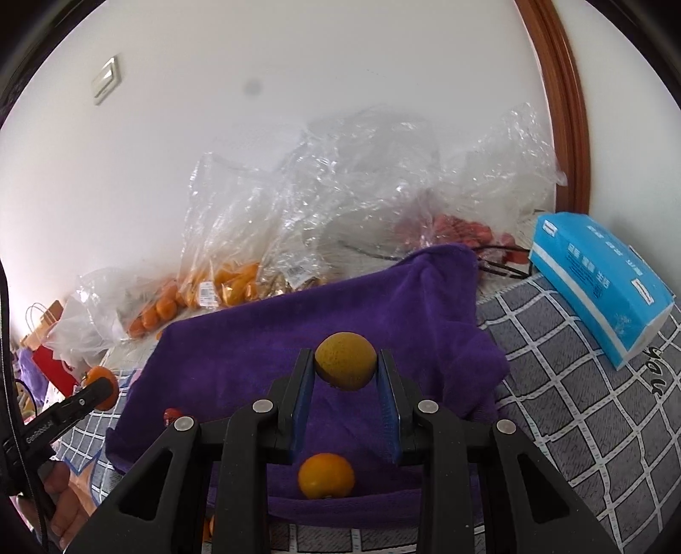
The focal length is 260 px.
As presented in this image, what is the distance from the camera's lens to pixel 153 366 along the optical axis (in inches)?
9.54

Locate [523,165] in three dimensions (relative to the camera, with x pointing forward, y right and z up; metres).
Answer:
(0.256, 0.232, 0.163)

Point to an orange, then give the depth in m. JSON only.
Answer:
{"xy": [326, 475], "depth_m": 0.120}

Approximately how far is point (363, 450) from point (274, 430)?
110 millimetres

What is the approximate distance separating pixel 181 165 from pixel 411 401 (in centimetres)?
47.2

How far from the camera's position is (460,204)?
310mm

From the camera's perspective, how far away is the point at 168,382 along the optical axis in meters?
0.243

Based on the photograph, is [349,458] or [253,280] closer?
[349,458]

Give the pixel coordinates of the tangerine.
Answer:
[102, 377]

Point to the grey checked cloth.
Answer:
[575,405]

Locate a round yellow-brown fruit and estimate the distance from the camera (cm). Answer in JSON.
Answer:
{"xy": [346, 362], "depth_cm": 10.7}

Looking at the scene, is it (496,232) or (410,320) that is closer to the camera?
(410,320)

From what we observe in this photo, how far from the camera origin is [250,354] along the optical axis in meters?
0.260

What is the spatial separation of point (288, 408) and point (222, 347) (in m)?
0.240

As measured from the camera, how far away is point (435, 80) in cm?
28.1

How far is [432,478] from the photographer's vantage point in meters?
0.047

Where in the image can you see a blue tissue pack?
(596, 281)

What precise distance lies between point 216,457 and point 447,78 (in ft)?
1.542

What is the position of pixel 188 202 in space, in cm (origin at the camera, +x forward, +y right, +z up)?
(30.9, -22.2, 12.4)

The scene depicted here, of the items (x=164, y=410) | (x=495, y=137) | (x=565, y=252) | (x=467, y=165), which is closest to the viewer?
(x=565, y=252)

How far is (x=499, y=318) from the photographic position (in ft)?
0.682

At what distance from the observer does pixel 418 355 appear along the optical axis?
0.658 ft
